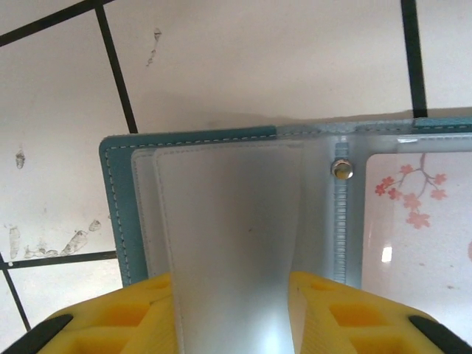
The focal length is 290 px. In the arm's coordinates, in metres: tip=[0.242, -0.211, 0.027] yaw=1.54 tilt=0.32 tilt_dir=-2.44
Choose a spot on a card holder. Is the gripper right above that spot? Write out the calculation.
Card holder: pixel (116, 206)
Going straight down, the gripper lands at: (247, 263)
Gap right in the image ≈ -0.052 m
Gap up in the image ≈ 0.018 m
Image right, in the arm's axes = (cos(yaw), sin(yaw)) = (cos(1.54), sin(1.54)) = (0.031, 1.000)
Image up, in the arm's axes = (-sin(yaw), cos(yaw)) = (-1.000, 0.031)
Move = gap right × image right + gap up × image up = -0.052 × (0.031, 1.000) + 0.018 × (-1.000, 0.031) = (-0.020, -0.051) m
New position = tip + move = (0.242, -0.211) + (-0.020, -0.051) = (0.222, -0.262) m
Length of the move = √((-0.020)² + (-0.051)²) = 0.055 m
Lined up (within 0.02 m)? 0.055 ≥ 0.02, so no
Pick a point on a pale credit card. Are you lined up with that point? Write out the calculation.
Pale credit card: pixel (420, 221)
Going straight down, the gripper lands at: (247, 263)
Gap right in the image ≈ 0.056 m
Gap up in the image ≈ 0.019 m
Image right, in the arm's axes = (cos(yaw), sin(yaw)) = (cos(1.54), sin(1.54)) = (0.031, 1.000)
Image up, in the arm's axes = (-sin(yaw), cos(yaw)) = (-1.000, 0.031)
Move = gap right × image right + gap up × image up = 0.056 × (0.031, 1.000) + 0.019 × (-1.000, 0.031) = (-0.017, 0.057) m
New position = tip + move = (0.242, -0.211) + (-0.017, 0.057) = (0.225, -0.154) m
Length of the move = √((-0.017)² + 0.057²) = 0.059 m
Lined up (within 0.02 m)? 0.059 ≥ 0.02, so no
